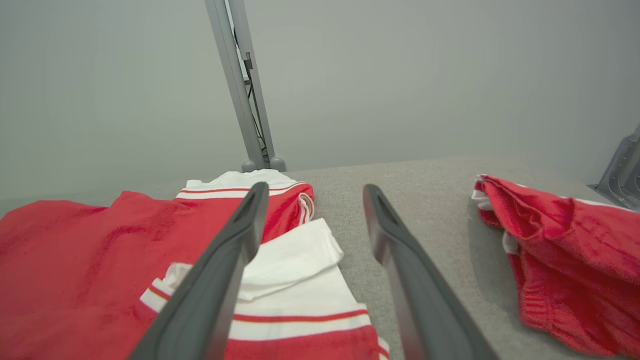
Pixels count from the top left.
lens-to-surface at (x=525, y=98) distance:
0.585 m
the surface at (x=109, y=117) depth value:
0.595 m
the surface at (x=72, y=66) z distance from camera:
0.530 m
the surface at (x=550, y=111) camera distance:
0.600 m
the surface at (x=559, y=76) distance from viewpoint:
0.558 m
sensor-to-surface at (x=518, y=33) distance:
0.515 m
